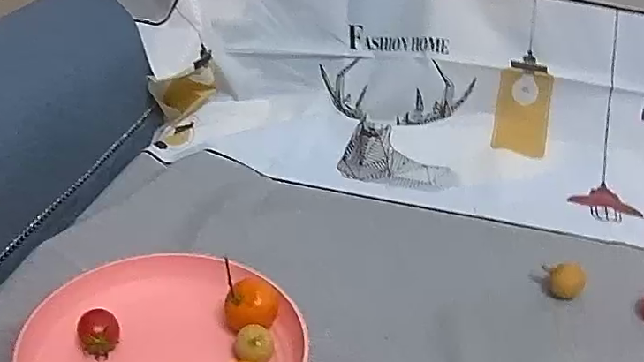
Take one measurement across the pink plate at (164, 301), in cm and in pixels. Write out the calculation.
Physical size ≈ 20.0 cm
Edge pixels: (12, 360), (306, 360)
Size in pixels = 306 − 12 = 294 px
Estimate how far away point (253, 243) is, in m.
0.572
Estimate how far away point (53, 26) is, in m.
0.633
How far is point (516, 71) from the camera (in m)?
0.665
